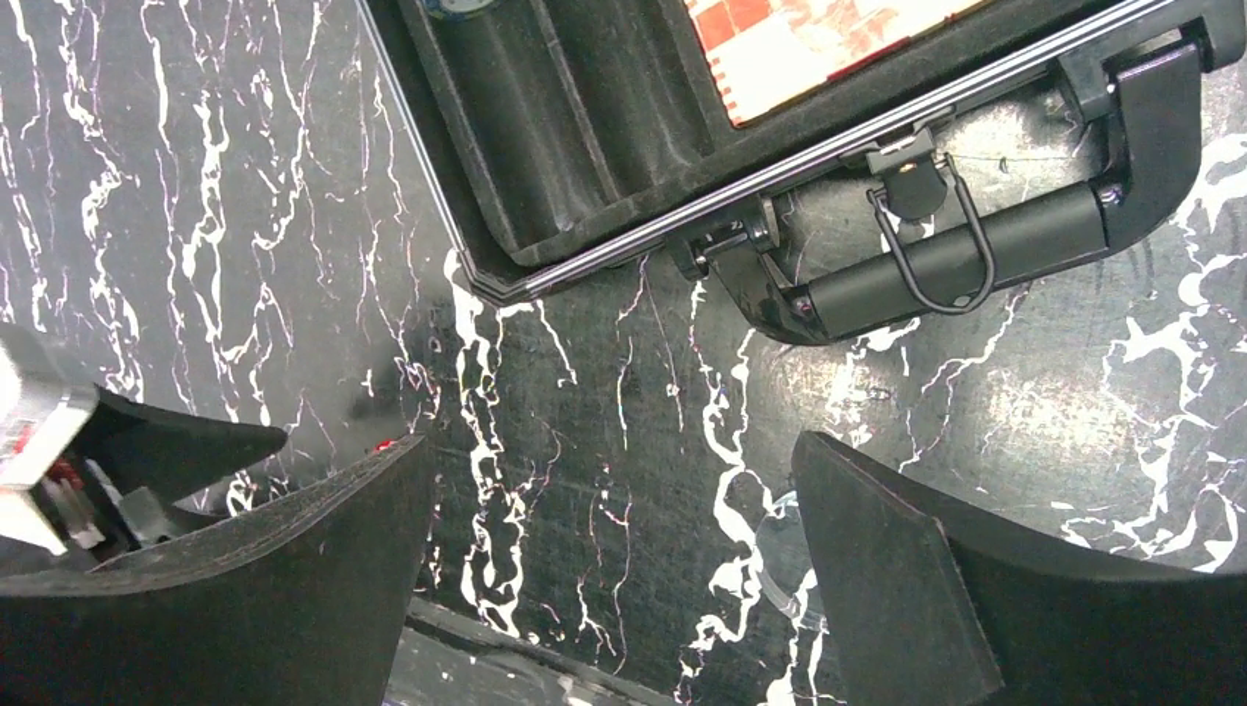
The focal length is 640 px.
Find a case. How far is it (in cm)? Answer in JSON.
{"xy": [594, 168], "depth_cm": 25.4}
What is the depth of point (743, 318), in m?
0.261
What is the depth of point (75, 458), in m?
0.235
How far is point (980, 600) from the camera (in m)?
0.072
